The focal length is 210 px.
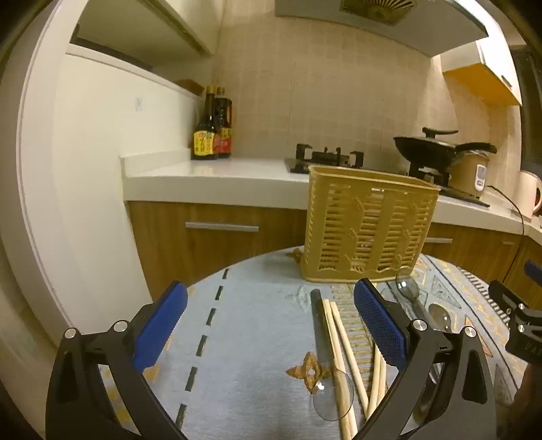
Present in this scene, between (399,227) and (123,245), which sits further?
(123,245)

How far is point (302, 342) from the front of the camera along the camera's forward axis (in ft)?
0.602

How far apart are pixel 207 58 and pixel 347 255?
3.265 ft

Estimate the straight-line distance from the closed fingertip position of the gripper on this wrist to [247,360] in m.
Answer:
0.098

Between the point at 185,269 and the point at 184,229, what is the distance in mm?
102

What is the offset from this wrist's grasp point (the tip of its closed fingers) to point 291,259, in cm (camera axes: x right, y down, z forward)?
(3.1, 1.9, 19.8)

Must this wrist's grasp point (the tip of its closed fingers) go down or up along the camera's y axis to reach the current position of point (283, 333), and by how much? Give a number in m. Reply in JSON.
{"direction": "down", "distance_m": 0.077}

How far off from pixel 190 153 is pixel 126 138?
334 millimetres

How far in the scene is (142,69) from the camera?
30.8 centimetres

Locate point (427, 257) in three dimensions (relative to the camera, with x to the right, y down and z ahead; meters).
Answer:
(0.304, 0.064, 0.321)

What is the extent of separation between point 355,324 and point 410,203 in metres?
0.162

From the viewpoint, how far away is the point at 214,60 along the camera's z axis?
2.300 ft

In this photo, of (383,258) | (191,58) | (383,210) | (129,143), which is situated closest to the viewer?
(383,210)

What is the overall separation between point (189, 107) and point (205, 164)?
0.280 meters

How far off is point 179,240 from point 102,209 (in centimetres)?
17.6

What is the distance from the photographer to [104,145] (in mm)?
271

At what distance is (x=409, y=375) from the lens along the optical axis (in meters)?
0.040

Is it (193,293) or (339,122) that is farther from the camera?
(339,122)

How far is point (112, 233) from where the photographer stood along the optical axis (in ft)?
1.081

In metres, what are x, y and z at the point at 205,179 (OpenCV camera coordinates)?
(-0.116, -0.079, 0.344)

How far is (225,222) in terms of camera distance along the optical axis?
0.382m

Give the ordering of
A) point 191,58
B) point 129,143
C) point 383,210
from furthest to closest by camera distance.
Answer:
point 191,58, point 129,143, point 383,210

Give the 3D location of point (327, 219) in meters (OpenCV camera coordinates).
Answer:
(0.065, -0.006, 0.239)

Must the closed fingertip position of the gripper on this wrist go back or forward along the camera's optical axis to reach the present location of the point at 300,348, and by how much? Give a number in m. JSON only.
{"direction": "forward", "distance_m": 0.046}

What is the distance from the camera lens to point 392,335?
64 mm

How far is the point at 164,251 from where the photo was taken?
41.9 cm

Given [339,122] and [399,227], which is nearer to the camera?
[399,227]
